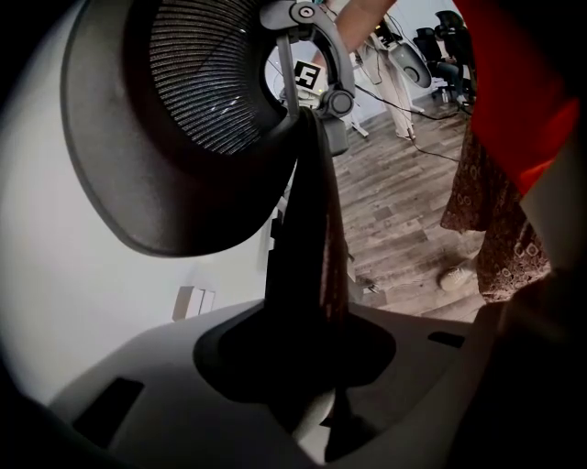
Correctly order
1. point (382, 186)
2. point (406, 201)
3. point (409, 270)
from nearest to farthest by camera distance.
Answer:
1. point (409, 270)
2. point (406, 201)
3. point (382, 186)

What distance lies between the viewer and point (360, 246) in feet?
3.320

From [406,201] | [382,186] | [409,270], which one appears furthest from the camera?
[382,186]

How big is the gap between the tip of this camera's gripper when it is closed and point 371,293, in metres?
0.962

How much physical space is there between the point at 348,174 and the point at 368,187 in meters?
0.333

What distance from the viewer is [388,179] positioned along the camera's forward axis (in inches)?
41.71

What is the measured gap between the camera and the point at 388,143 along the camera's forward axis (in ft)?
3.964

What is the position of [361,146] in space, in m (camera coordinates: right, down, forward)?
(0.867, -1.103, 1.465)

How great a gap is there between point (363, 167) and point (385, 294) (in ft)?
4.120

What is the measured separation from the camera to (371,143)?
138.2 centimetres

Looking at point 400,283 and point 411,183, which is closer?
point 400,283

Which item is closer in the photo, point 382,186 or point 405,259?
point 405,259

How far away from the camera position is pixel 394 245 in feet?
2.766

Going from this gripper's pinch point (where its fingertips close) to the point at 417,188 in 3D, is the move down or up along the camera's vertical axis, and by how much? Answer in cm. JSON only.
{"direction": "up", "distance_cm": 41.3}

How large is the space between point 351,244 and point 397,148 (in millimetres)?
1145

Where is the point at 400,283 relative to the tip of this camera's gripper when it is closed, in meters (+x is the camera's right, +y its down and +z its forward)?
(0.683, 0.269, 0.621)

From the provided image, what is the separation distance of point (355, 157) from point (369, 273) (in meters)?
1.350

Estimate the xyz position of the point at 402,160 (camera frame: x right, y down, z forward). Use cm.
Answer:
(103.8, -69.4, 102.3)

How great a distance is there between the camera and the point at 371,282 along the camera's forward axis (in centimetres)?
85.8

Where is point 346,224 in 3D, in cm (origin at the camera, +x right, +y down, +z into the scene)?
(47.4, -7.8, 118.1)

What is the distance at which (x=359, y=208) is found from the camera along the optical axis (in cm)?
115.1

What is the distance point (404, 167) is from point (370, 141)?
2.272 ft

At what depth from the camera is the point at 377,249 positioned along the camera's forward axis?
0.919 m

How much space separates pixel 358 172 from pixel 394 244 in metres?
0.878

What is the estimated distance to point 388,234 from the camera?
90.2 centimetres
